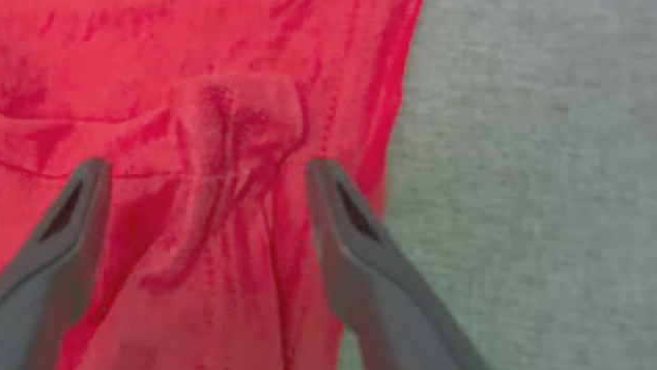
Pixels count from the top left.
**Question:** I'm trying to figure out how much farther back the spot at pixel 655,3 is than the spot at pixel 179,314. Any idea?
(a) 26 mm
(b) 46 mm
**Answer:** a

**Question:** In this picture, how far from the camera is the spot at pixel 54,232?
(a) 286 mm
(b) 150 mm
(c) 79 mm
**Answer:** c

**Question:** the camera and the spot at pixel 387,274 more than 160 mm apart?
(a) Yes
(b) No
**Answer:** b

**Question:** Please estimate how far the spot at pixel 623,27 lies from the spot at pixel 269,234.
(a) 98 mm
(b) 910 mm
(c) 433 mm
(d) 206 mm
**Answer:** a

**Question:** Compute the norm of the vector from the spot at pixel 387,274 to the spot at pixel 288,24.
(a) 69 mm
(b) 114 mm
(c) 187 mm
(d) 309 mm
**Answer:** a

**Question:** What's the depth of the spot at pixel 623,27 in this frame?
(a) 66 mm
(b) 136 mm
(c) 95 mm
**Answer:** b

